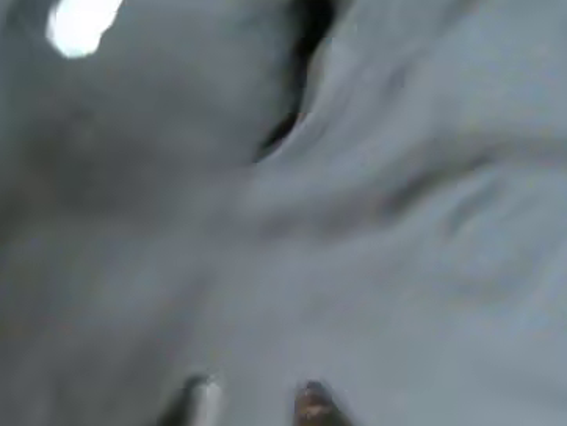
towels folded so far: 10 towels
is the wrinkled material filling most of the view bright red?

no, it's grey.

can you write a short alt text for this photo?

blurry close-up of rumpled grey material with two gripper tips at the bottom edge.

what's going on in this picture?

it's a blurry close view of creased grey material, with a bright white patch in the top left and two gripper tips poking in at the bottom.

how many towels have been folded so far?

10 towels

How far is it from the fingertips to the point at (83, 16) (cm)? Use a full sentence.

The separation between the fingertips and the point at (83, 16) measures 15.0 centimetres.

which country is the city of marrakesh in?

morocco

